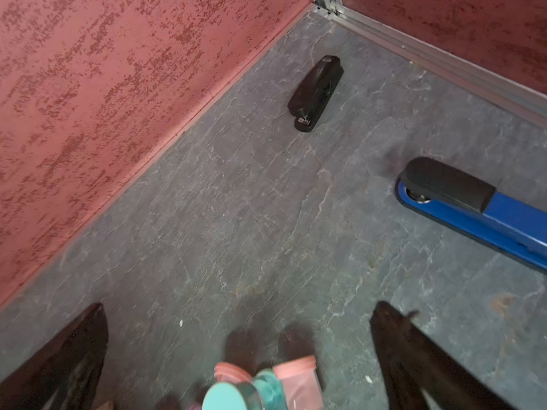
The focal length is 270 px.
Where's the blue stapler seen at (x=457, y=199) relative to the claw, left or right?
My answer: right.

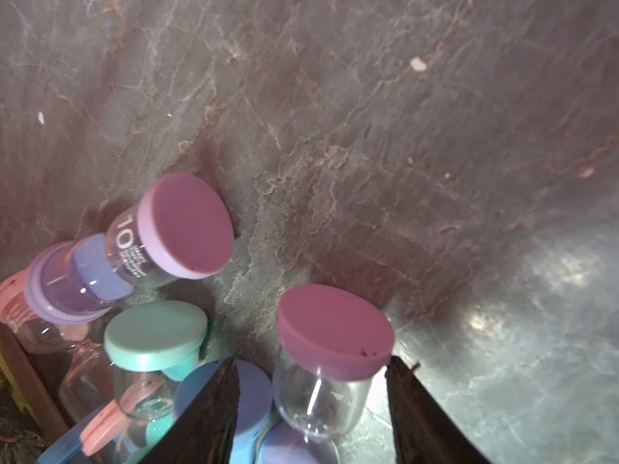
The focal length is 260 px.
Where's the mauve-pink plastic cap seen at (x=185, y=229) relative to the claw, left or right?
My answer: left.

